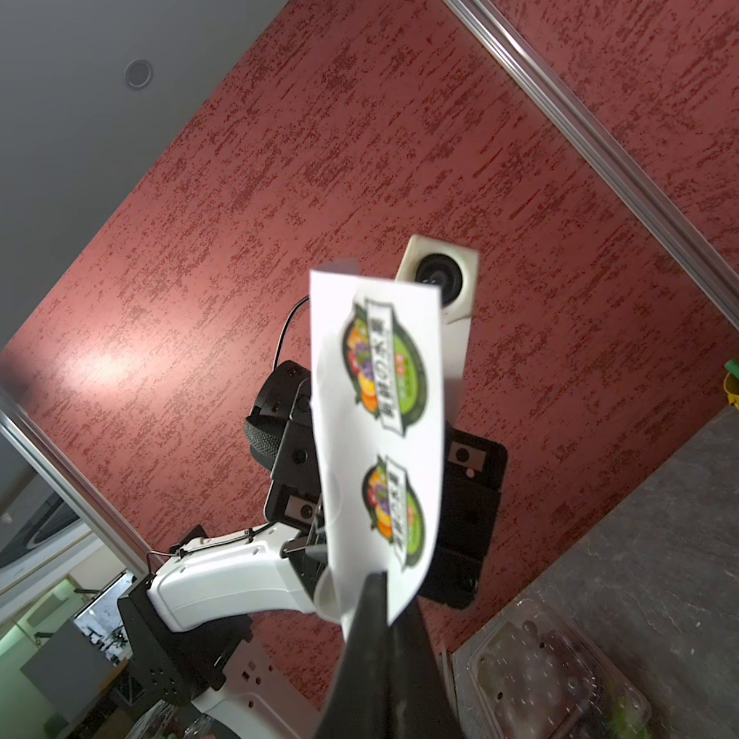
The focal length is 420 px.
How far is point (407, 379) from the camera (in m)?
0.073
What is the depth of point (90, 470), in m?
0.776
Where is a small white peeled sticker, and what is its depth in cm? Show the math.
Position in the image: (377, 404)
Edge pixels: (376, 279), (378, 571)
Size in pixels = √((378 - 376)² + (571 - 279)²) = 292 px
Real size ≈ 5.7 cm
Depth = focal length × real size / size in pixels = 420 × 5.7 / 292 = 8.2 cm
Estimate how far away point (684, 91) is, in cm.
48.5
